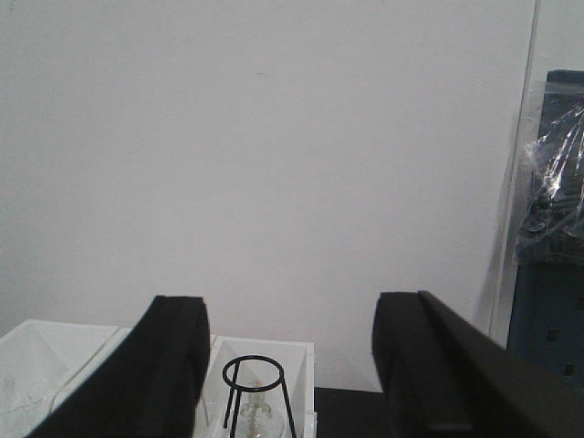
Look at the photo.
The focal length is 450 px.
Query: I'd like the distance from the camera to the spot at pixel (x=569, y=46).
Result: 0.665 m
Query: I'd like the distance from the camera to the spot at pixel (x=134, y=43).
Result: 0.711 m
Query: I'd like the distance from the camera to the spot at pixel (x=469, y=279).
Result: 0.743 m
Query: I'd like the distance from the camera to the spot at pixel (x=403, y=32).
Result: 0.681 m
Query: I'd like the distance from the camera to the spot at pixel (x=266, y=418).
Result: 0.616 m
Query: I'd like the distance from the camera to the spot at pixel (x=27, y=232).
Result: 0.782 m
